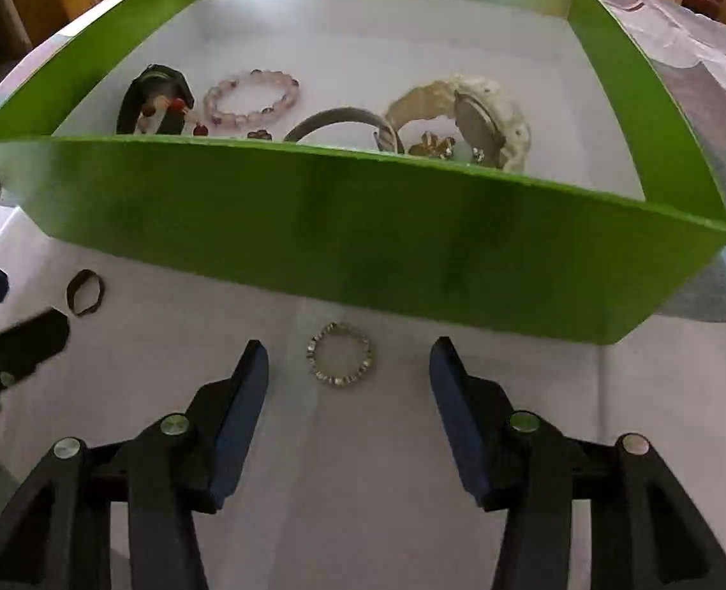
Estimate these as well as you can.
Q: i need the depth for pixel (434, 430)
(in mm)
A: 120mm.
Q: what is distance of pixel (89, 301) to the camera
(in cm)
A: 14.4cm.
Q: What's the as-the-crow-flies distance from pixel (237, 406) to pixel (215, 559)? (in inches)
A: 2.5in.
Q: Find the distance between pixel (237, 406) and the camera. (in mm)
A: 89mm.
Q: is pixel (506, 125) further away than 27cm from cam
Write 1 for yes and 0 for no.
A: 0
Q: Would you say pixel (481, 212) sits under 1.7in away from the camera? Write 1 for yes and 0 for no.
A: 0
